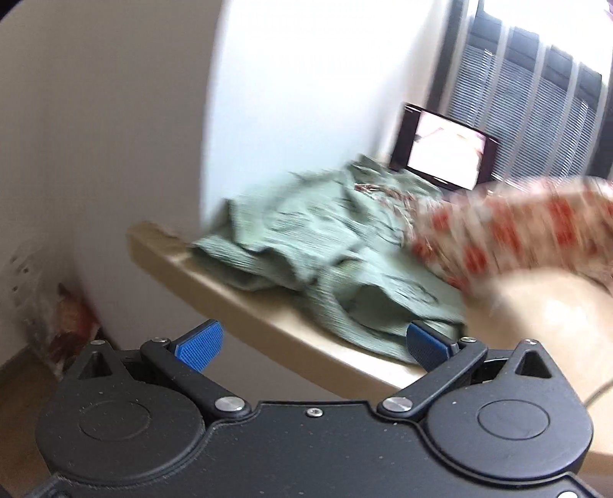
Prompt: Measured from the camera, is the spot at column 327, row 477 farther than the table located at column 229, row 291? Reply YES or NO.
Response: NO

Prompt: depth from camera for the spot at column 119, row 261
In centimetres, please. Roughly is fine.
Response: roughly 40 cm

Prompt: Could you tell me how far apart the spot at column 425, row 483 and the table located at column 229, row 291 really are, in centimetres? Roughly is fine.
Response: roughly 22 cm

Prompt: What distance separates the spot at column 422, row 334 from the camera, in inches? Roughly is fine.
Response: roughly 5 in

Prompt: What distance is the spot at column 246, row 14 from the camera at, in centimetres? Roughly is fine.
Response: roughly 17 cm

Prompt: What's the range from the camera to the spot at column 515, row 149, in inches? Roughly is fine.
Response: roughly 27 in

